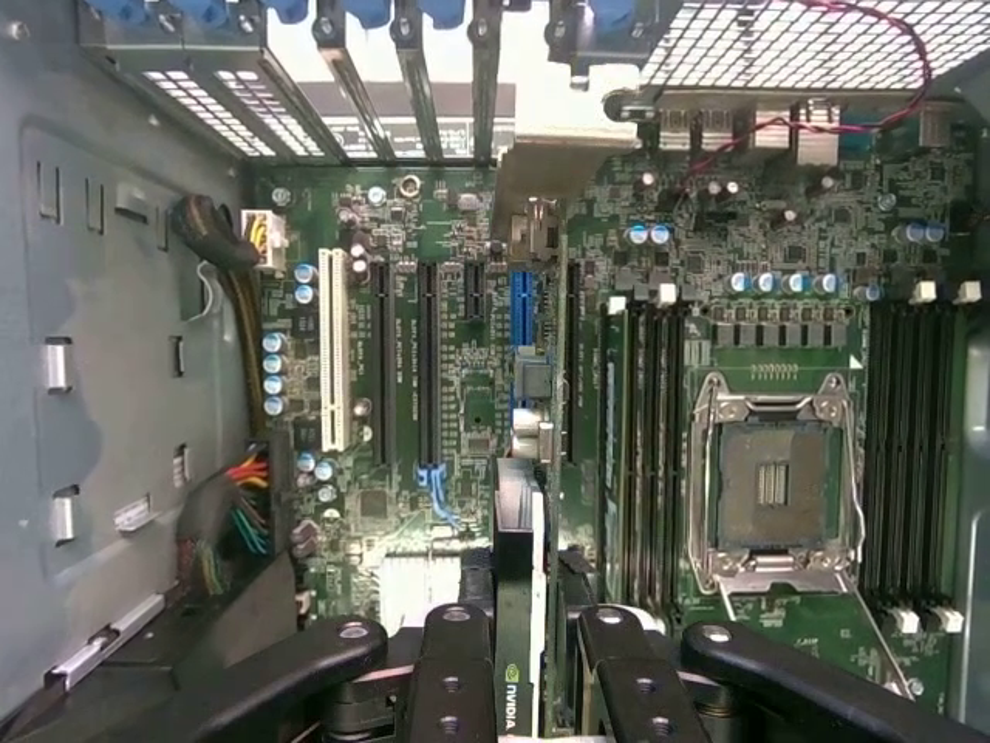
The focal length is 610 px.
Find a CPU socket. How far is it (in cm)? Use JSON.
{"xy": [768, 489], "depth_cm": 27.8}
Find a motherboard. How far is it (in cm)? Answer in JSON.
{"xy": [466, 407], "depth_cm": 27.4}
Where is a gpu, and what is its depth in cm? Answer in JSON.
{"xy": [518, 559], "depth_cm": 13.0}
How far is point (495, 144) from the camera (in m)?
0.24
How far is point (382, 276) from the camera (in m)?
0.26
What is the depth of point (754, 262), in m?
0.27
